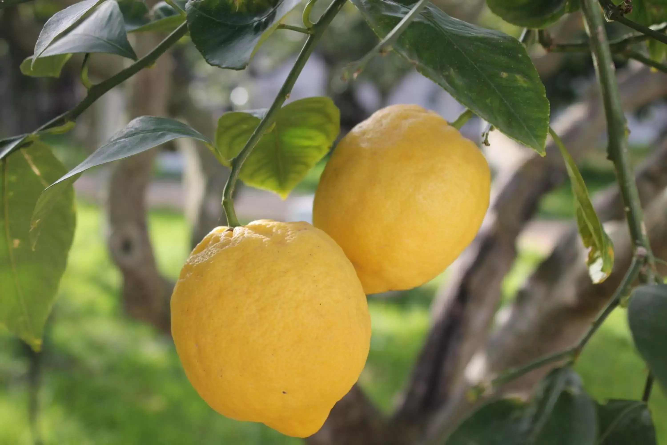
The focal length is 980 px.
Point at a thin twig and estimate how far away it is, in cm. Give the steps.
Pixel: (584, 338)
Edges: (483, 390), (644, 258)
Span in pixels = sqrt((644 - 483)^2 + (390 - 258)^2) = 208 px
Physical span ≈ 9.6 cm
Distance from the camera = focal length * physical span / span in pixels = 980 * 9.6 / 208 = 45.2 cm
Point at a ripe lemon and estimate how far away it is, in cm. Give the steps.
Pixel: (271, 324)
Edges: (235, 228), (309, 434)
Span in pixels = sqrt((309 - 235)^2 + (434 - 228)^2) = 219 px
Physical span ≈ 9.2 cm
Distance from the camera = focal length * physical span / span in pixels = 980 * 9.2 / 219 = 41.2 cm
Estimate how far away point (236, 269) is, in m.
0.415
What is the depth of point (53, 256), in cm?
50.8
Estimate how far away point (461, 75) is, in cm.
39.7
